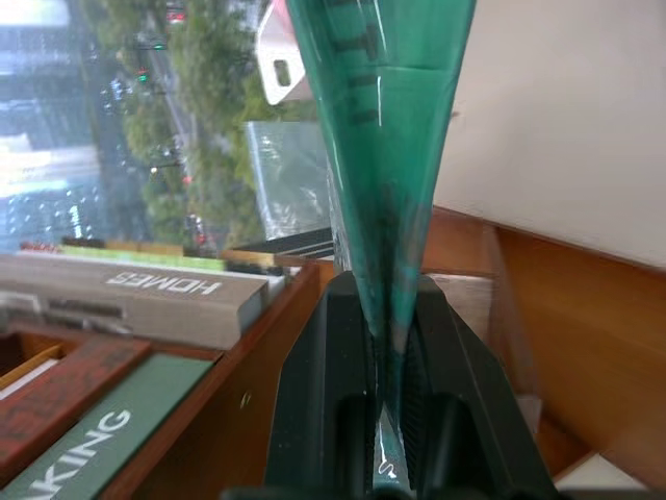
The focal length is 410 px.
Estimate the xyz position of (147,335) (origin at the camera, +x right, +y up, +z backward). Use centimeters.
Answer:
(-10.7, -4.8, -23.8)

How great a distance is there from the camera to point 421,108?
0.220 ft

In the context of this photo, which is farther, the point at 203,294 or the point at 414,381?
the point at 203,294

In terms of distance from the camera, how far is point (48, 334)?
0.752ft

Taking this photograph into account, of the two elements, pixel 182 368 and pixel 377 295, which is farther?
pixel 182 368

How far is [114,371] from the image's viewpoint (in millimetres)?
186

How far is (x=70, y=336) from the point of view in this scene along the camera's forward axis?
0.738 feet

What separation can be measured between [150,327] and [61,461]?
0.095 metres

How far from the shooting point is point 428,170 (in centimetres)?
6.5

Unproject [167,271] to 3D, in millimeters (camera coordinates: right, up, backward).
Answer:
(-109, -12, -270)

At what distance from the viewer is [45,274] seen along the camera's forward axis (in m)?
0.275

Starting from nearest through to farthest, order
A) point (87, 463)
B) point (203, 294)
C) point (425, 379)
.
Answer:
point (425, 379) → point (87, 463) → point (203, 294)

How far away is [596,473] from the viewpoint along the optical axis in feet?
1.005

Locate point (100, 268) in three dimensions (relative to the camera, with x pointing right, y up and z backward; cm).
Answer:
(-15.9, -1.0, -28.0)

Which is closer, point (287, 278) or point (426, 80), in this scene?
point (426, 80)

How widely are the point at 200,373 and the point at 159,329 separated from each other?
0.059 m

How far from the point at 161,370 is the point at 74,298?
3.89 inches

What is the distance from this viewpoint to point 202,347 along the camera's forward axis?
225 mm

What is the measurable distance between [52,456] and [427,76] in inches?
6.94

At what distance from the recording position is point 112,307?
239 mm

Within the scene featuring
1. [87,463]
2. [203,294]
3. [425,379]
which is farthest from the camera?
[203,294]
